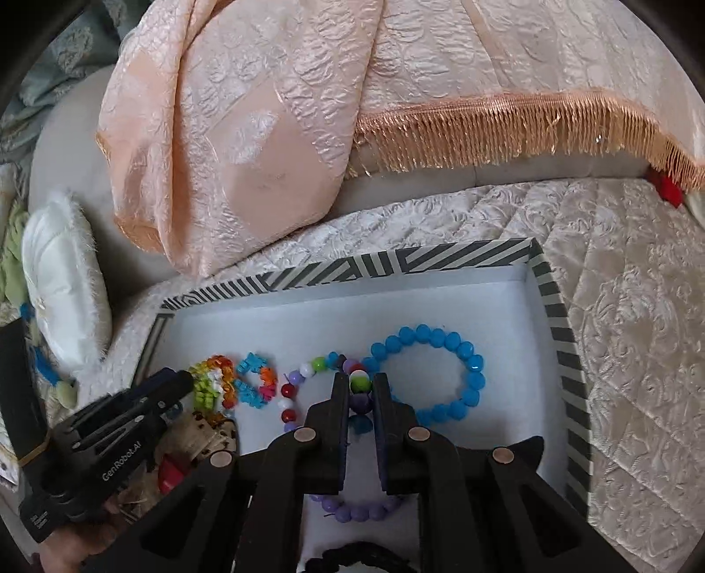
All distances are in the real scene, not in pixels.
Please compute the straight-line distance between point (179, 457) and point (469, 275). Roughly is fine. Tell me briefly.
Estimated: 0.22 metres.

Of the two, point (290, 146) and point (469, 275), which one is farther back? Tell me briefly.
Point (290, 146).

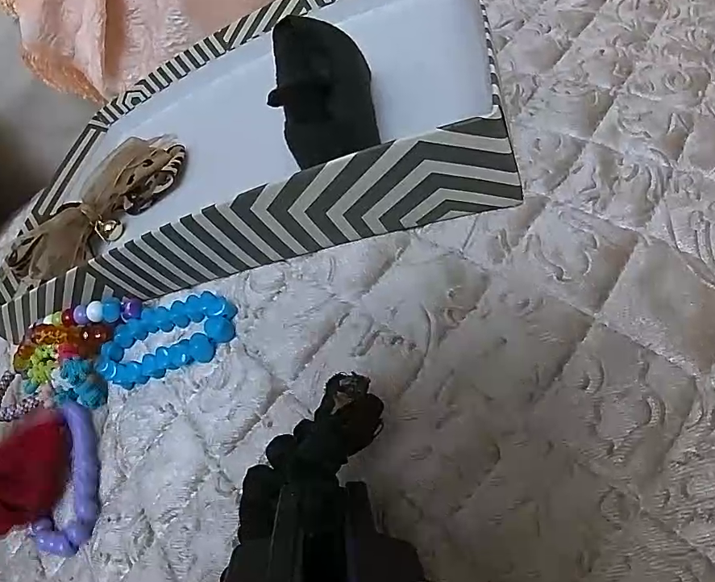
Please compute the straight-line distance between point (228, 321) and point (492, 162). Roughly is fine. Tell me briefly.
Estimated: 0.11 metres.

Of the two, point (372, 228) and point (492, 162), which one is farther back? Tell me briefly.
Point (372, 228).

